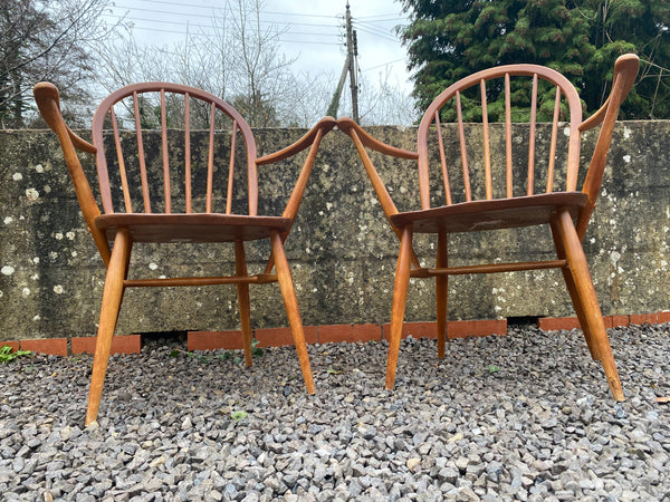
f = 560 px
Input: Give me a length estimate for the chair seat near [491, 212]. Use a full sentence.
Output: A ruler laid along the chair seat near [491, 212] would read about 40.5 centimetres.
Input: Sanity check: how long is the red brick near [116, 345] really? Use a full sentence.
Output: The overall length of the red brick near [116, 345] works out to 20.9 centimetres.
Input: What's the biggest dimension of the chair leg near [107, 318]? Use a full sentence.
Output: A ruler laid along the chair leg near [107, 318] would read about 39.6 centimetres.
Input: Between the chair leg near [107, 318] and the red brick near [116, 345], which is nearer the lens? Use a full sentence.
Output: Looking at the red brick near [116, 345] and the chair leg near [107, 318], the camera sits closer to the chair leg.
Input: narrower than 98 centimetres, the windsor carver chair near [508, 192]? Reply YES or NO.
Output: YES
